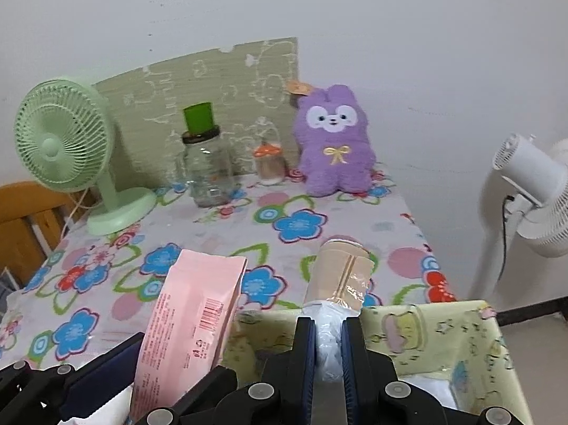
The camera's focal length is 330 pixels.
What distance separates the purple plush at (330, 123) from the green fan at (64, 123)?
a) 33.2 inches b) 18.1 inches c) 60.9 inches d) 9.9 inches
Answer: b)
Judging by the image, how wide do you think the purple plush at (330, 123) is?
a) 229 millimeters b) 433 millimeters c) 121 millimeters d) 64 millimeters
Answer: c)
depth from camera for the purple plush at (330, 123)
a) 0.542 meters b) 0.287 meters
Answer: a)
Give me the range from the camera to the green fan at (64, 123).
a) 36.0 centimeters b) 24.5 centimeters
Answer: a)
